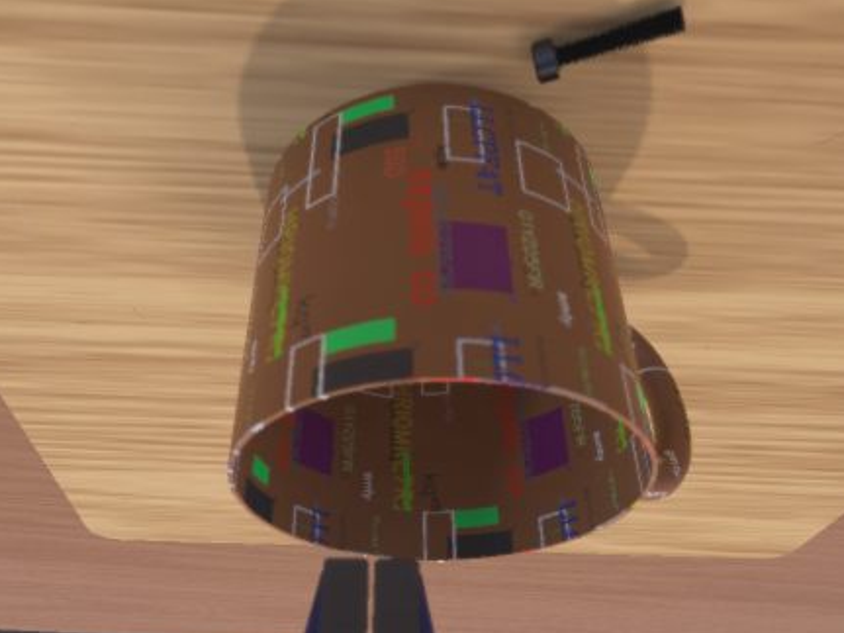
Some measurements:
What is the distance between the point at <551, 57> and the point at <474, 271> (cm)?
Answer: approx. 5.4 centimeters
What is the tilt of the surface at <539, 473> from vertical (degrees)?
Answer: approx. 0 deg
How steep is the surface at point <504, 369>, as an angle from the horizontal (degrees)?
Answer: approx. 89 deg
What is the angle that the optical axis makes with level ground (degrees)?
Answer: approx. 36 deg
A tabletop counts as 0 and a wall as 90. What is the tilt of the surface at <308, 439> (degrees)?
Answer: approx. 90 deg
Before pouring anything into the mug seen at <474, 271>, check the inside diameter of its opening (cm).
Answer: approx. 9.1 centimeters
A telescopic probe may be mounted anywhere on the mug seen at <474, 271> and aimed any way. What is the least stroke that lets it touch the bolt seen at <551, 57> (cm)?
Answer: approx. 1.0 centimeters
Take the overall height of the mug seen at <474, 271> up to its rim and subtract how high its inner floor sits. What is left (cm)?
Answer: approx. 8.0 centimeters
